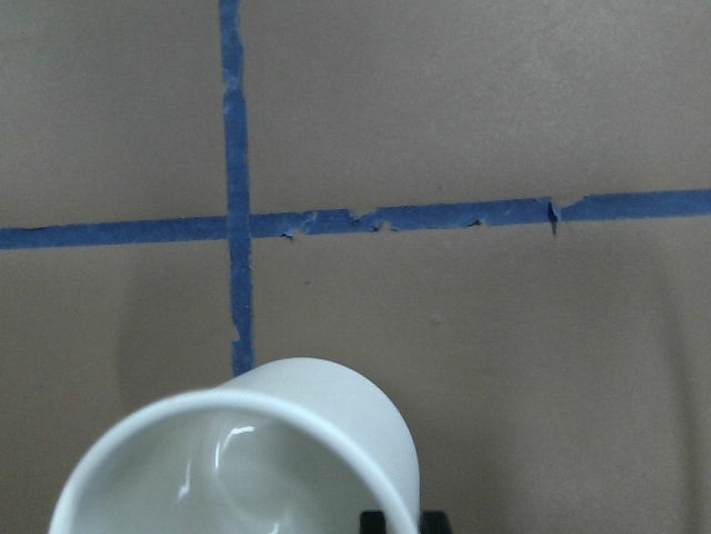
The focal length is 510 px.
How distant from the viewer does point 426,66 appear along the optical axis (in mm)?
206

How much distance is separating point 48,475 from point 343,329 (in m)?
0.145

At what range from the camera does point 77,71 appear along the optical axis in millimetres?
227

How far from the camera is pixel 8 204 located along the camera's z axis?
229 mm

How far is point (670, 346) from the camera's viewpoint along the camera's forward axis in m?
0.190

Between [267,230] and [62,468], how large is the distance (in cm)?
13.6

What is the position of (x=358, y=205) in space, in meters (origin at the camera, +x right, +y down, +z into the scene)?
(0.001, -0.024, 0.208)

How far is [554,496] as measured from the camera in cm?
19.3

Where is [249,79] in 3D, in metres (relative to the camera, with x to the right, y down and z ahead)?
(-0.045, -0.078, 0.216)

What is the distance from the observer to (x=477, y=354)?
0.653ft

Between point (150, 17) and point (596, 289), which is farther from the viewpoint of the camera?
point (150, 17)

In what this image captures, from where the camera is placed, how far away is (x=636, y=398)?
0.191m

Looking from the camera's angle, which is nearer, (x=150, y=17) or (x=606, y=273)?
(x=606, y=273)

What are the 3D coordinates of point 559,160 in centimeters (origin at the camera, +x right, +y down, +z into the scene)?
(7.8, -4.0, 19.8)

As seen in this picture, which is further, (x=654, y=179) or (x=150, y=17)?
(x=150, y=17)

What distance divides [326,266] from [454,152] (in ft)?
0.224

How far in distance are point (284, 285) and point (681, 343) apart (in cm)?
15.2

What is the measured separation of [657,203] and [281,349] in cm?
15.5

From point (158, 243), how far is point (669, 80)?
0.698 feet

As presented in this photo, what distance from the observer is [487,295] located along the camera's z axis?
0.654 ft

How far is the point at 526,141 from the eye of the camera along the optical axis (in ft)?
0.655
